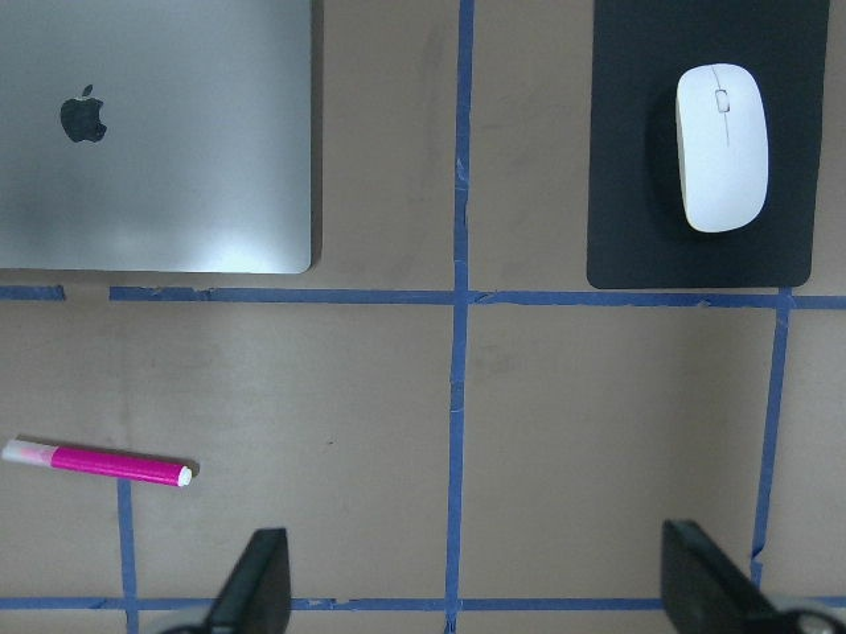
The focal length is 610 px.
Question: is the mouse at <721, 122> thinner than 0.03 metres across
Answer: No

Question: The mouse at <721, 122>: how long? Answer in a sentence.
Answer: At full length, the mouse at <721, 122> measures close to 0.112 metres.

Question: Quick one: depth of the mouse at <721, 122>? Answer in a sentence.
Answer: The camera's distance to the mouse at <721, 122> comes out to 0.406 metres.

